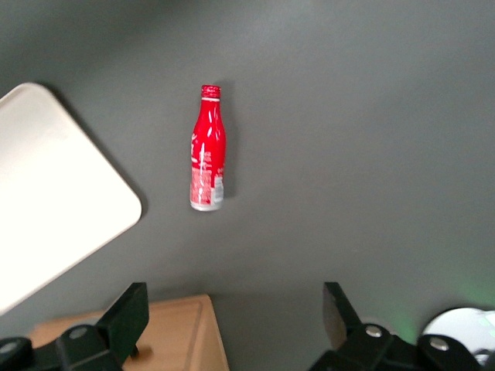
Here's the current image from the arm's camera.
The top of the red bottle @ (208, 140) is six centimetres above the table.
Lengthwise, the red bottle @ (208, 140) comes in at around eighteen centimetres.
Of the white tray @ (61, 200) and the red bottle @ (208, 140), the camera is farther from the white tray.
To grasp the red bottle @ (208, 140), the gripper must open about five centimetres.
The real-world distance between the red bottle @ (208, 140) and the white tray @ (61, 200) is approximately twenty-eight centimetres.
